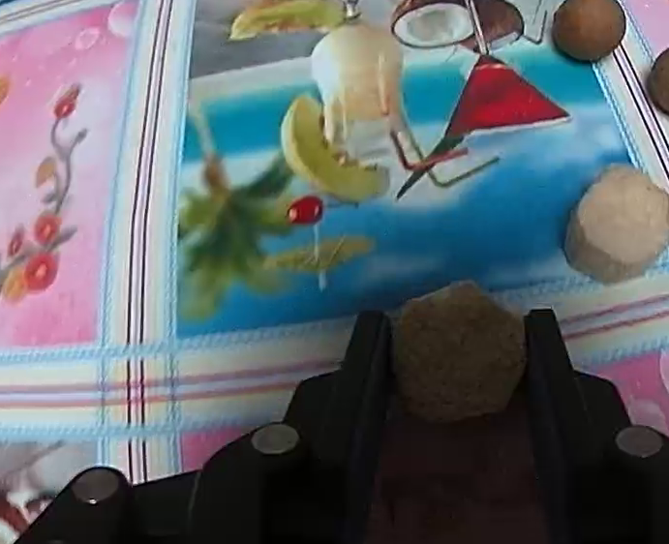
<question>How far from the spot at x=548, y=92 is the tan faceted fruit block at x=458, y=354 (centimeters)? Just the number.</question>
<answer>8.5</answer>
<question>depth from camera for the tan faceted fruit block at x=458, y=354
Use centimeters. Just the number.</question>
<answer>11.0</answer>
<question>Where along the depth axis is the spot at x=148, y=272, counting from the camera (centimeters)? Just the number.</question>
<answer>14.6</answer>
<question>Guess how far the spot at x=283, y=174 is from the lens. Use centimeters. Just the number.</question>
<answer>15.2</answer>
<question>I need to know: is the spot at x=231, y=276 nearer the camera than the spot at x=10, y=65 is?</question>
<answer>Yes.</answer>
